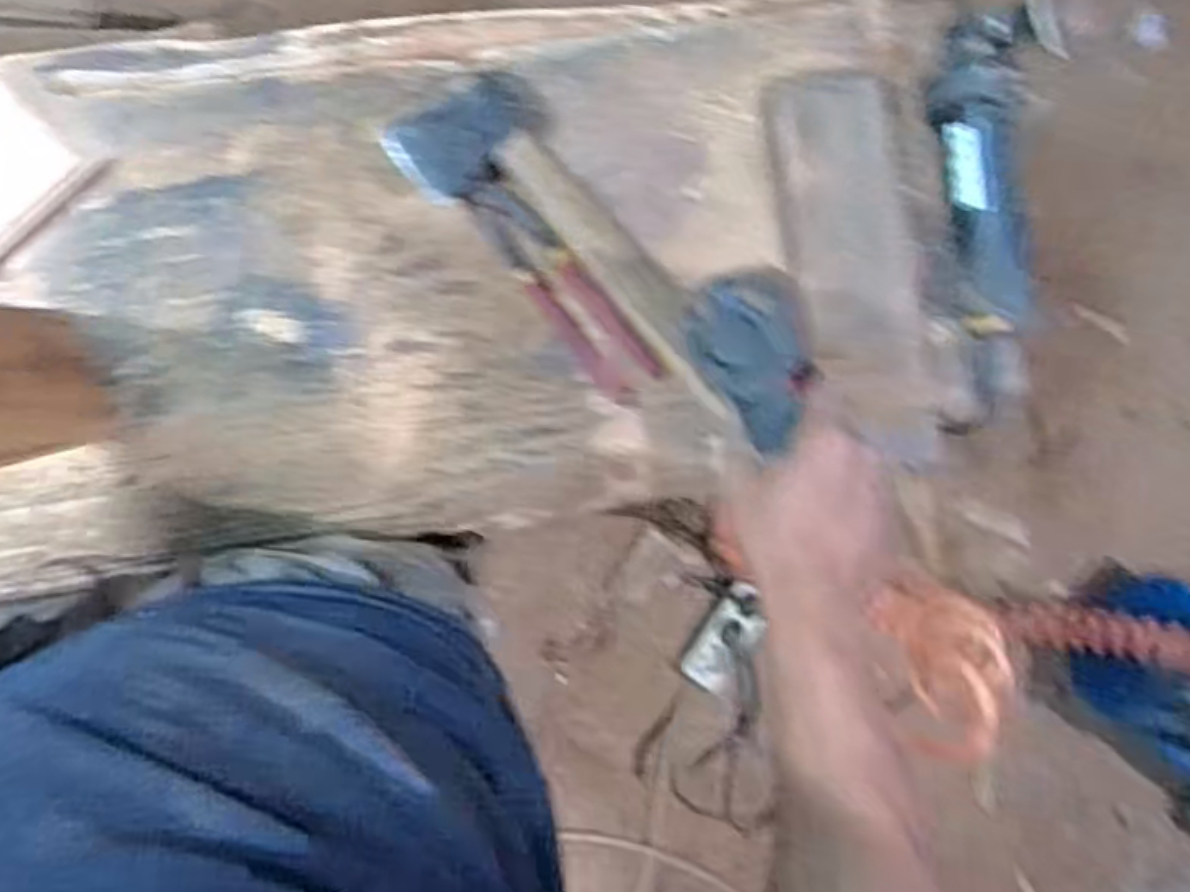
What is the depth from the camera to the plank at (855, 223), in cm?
77.9
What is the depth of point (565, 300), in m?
0.75
